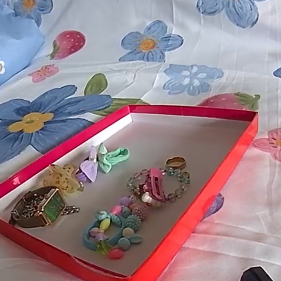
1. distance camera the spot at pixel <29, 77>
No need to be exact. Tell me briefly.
Around 27 inches.
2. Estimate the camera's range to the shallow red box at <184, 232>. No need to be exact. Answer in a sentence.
It's 8 inches away.
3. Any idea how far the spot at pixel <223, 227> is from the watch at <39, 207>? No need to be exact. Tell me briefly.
About 6 inches, straight-line.
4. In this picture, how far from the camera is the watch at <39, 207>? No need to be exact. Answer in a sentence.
The depth is 10 inches.
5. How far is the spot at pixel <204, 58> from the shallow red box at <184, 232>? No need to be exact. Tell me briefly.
Around 19 inches.
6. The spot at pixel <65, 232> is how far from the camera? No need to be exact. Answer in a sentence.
I'd say 10 inches.
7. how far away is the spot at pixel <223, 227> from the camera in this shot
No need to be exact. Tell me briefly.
Approximately 9 inches.
